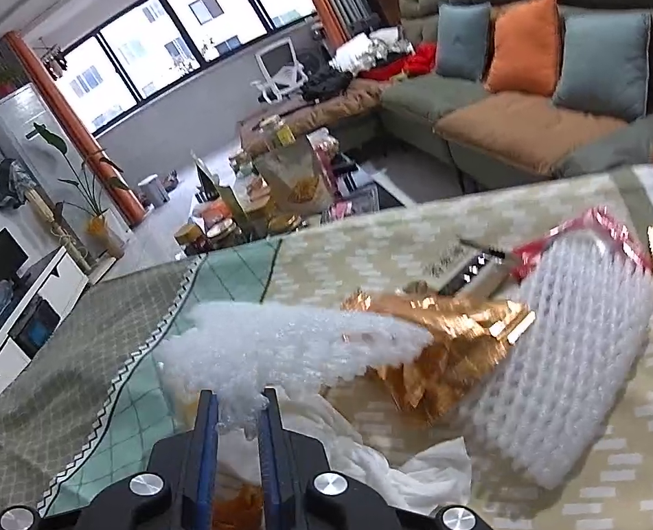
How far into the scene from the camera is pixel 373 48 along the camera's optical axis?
2.511m

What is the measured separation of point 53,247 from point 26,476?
3264 millimetres

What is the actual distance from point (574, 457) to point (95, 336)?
1.286 ft

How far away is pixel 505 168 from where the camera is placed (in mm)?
1182

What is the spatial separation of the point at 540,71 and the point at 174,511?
1668 mm

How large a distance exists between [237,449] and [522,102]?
1.528 meters

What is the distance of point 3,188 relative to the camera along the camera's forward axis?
239.8 cm

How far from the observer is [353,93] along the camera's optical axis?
225.3 cm

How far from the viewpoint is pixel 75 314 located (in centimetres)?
44.0

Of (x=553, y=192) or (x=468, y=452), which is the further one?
(x=553, y=192)

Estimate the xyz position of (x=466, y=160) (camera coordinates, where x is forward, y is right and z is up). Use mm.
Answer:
(1458, 524, 380)

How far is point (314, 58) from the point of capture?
394.5cm

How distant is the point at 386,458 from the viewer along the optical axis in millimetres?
172

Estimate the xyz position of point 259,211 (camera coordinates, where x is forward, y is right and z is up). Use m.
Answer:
(1.040, -0.164, 0.133)

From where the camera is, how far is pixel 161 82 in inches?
168.17

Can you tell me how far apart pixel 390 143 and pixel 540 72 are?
1.080 m

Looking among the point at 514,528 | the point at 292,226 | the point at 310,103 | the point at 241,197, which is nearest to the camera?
the point at 514,528

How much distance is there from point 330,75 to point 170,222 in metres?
1.660

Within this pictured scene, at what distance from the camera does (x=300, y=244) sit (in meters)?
0.336

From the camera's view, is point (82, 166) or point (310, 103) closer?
point (310, 103)

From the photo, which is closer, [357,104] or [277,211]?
[277,211]

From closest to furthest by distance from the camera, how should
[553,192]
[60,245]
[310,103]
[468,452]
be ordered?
[468,452] → [553,192] → [310,103] → [60,245]

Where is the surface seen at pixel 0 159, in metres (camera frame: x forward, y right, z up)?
(2.445, -2.423, 0.882)
